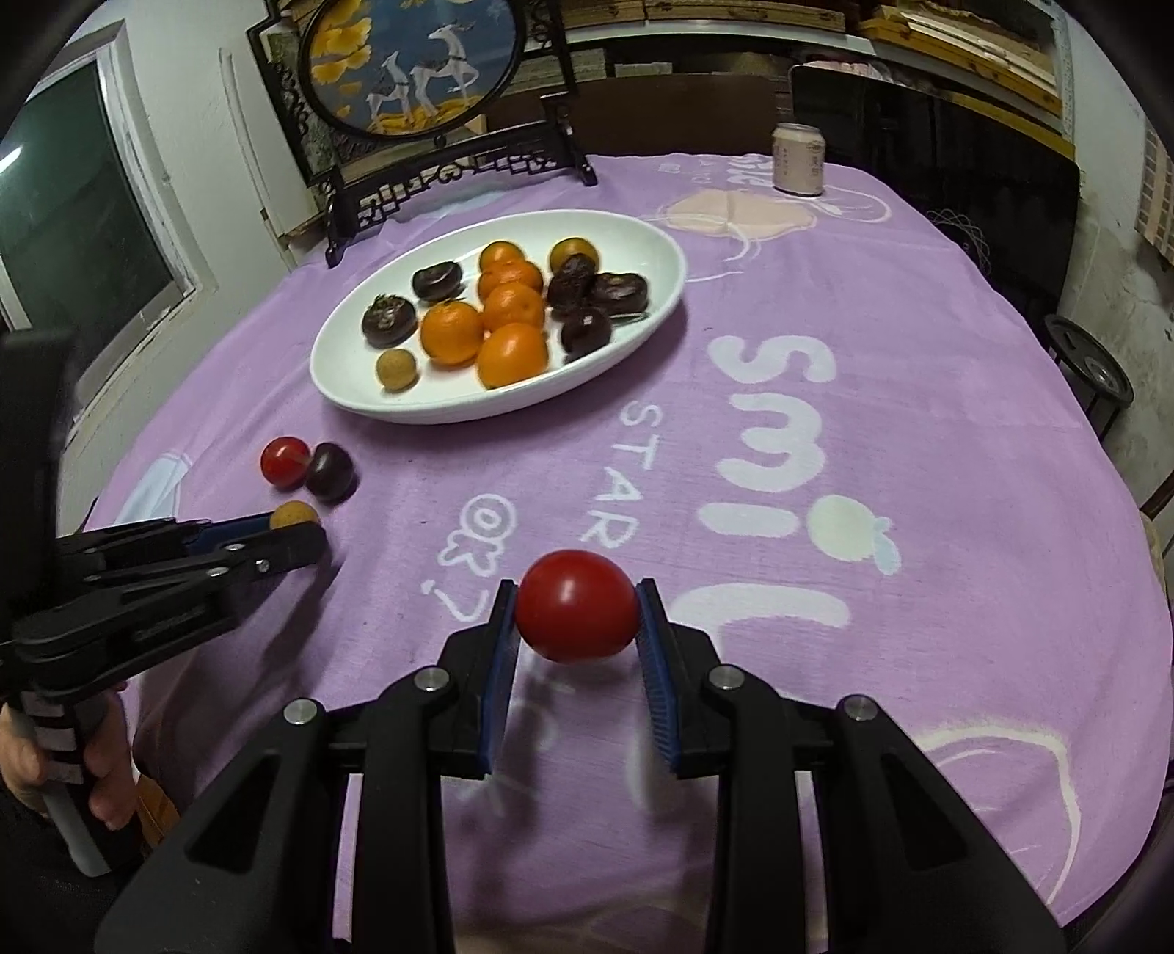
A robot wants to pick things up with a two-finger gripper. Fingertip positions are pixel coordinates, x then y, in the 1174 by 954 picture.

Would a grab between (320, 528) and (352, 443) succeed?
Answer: No

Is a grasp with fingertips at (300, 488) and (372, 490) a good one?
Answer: Yes

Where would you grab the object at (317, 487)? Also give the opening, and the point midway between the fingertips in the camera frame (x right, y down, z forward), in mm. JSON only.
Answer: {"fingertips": [[302, 483], [377, 481]], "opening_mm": 54, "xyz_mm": [-129, 2, 215]}

